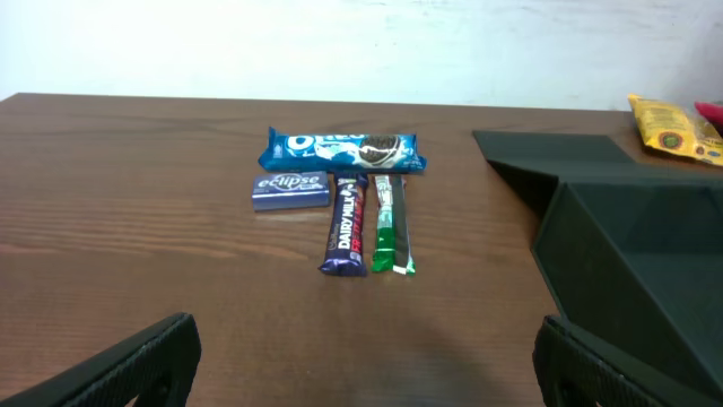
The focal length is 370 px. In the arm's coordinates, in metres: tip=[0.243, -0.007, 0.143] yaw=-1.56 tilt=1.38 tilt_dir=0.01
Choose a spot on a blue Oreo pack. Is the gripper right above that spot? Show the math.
Blue Oreo pack: at (359, 153)
Spot straight below the gripper: below the picture
Offset right in the picture ≈ -0.001 m
Offset up in the picture ≈ 0.305 m
Picture right, in the arm's axes = (cos(yaw), sin(yaw)) = (cos(-1.56), sin(-1.56)) = (0.011, -1.000)
Picture up, in the arm's axes = (-sin(yaw), cos(yaw)) = (1.000, 0.011)
Move = offset right * picture right + offset up * picture up = -0.001 * (0.011, -1.000) + 0.305 * (1.000, 0.011) = (0.305, 0.004) m
Target = tip + move = (0.243, -0.007) + (0.305, 0.004) = (0.548, -0.003) m
Length of the move = sqrt(0.305^2 + 0.004^2) = 0.305 m
Lined up (within 0.02 m)? 0.305 >= 0.02, so no
